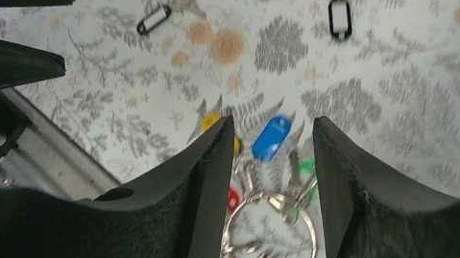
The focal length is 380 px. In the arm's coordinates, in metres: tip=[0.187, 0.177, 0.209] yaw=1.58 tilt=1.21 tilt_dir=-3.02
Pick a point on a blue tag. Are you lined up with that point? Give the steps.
Blue tag: at (271, 138)
Going straight down, the gripper lands at: (342, 166)
Gap right in the picture ≈ -0.065 m
Gap up in the picture ≈ 0.028 m
Picture right, in the arm's axes = (cos(yaw), sin(yaw)) = (cos(1.58), sin(1.58)) = (-0.009, 1.000)
Picture up, in the arm's axes = (-sin(yaw), cos(yaw)) = (-1.000, -0.009)
Move = gap right × picture right + gap up × picture up = -0.065 × (-0.009, 1.000) + 0.028 × (-1.000, -0.009) = (-0.027, -0.065) m
Target = tip + move = (0.187, 0.177) + (-0.027, -0.065) = (0.160, 0.112) m
Distance to move = √((-0.027)² + (-0.065)²) = 0.070 m
Lined up (within 0.02 m)? 0.070 ≥ 0.02, so no
